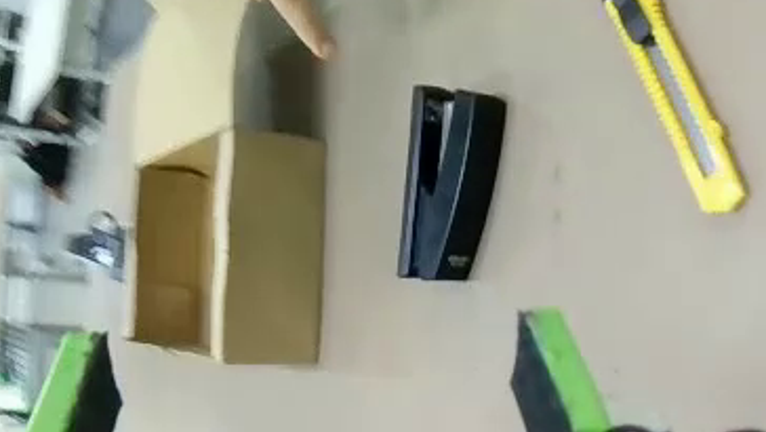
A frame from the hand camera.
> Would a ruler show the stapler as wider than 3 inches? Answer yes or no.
No
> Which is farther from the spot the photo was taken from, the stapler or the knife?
The stapler
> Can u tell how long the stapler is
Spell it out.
Four inches
